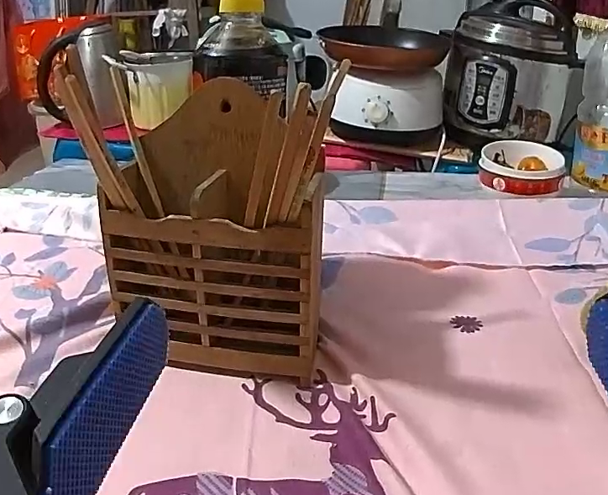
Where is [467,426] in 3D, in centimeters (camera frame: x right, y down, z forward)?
(9.8, 11.7, 30.3)

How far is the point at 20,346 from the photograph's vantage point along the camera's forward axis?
14.38 inches

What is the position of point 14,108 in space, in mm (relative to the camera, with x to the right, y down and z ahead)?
(-1299, -540, 1971)

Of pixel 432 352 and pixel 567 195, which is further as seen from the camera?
pixel 567 195

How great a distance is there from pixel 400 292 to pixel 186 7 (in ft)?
6.26

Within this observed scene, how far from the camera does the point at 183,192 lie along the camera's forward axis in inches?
14.83

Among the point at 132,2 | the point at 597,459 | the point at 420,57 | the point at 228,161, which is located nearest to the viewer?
the point at 597,459

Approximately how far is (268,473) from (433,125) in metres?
0.76

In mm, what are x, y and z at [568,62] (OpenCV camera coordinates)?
(475, -324, 800)

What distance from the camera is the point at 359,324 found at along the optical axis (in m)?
0.41

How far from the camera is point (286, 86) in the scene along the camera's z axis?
0.38m

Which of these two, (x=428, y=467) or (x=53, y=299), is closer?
(x=428, y=467)

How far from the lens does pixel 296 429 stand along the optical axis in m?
0.31

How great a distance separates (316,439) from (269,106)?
0.22 m

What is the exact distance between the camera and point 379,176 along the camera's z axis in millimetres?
787

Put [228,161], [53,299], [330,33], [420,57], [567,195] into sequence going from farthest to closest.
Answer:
[330,33], [420,57], [567,195], [53,299], [228,161]

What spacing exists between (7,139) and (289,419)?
221.6 centimetres

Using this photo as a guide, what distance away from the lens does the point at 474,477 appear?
0.26 meters

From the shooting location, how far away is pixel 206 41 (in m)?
0.36

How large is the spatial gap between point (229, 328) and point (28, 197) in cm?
43.9

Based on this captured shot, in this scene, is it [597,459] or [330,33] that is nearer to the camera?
[597,459]

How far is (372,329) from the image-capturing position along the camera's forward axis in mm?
407

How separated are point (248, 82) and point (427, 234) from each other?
0.912ft
